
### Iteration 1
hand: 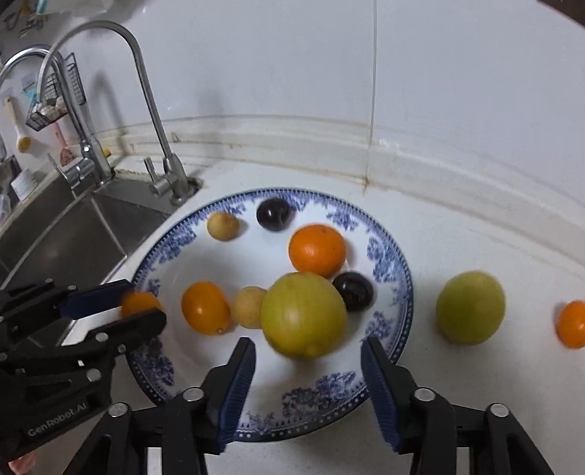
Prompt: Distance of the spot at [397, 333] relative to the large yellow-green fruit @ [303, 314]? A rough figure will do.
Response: about 0.06 m

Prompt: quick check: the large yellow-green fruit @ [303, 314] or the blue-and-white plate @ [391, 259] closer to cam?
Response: the large yellow-green fruit


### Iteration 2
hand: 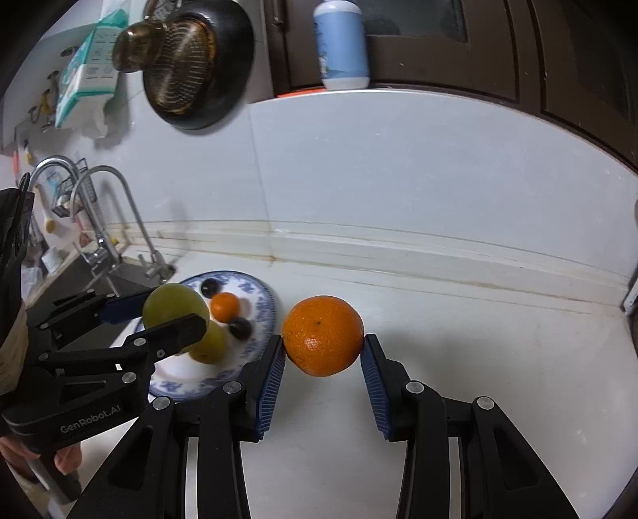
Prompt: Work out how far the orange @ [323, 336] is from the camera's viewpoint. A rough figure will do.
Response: about 0.10 m

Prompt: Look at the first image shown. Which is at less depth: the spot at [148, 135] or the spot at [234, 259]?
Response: the spot at [234, 259]

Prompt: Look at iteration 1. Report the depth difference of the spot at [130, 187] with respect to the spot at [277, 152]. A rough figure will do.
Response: about 0.07 m

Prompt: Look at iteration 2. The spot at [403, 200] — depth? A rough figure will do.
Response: about 0.29 m

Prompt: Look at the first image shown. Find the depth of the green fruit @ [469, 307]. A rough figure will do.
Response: about 0.13 m

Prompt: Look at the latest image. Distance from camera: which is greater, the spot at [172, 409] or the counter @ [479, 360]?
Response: the counter @ [479, 360]

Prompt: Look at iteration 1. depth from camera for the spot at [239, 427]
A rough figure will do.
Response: about 0.11 m

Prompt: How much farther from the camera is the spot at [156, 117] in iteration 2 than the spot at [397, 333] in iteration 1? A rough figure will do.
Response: 0.15 m

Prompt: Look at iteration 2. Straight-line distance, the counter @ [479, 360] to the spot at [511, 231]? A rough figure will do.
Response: about 0.18 m

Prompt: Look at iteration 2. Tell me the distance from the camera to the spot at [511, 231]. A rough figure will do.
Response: about 0.26 m

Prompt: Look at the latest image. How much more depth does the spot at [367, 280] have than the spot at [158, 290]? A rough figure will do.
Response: about 0.20 m

